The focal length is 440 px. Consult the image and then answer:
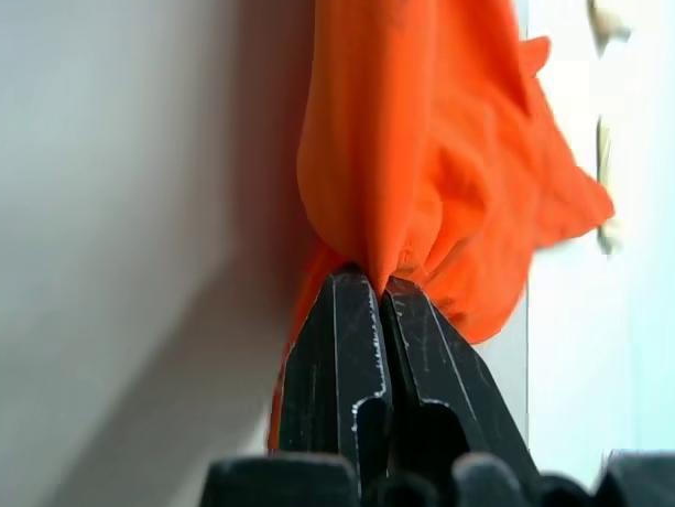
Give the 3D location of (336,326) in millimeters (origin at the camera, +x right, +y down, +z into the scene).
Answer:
(0, 11, 68)

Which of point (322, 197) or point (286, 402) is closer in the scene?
point (286, 402)

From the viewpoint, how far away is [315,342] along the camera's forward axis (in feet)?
0.219

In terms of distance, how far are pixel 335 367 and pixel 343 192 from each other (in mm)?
37

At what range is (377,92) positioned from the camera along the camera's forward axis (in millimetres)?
81

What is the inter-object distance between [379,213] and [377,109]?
0.064 ft

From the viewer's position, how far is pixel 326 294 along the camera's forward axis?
0.243ft

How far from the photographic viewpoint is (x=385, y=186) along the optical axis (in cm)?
8.2

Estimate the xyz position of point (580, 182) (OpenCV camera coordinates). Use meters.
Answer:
(0.179, -0.052, 0.318)

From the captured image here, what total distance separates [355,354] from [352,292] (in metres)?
0.014

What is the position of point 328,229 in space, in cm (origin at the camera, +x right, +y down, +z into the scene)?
(-0.2, -0.5, 9.0)

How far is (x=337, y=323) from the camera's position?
0.224 feet

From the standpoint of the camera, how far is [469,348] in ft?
0.222

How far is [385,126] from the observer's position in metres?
0.082

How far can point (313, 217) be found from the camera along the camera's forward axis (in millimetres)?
95

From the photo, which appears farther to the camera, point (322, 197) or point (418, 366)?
point (322, 197)

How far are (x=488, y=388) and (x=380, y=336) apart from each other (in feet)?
0.056

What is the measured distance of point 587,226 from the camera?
1.089 feet
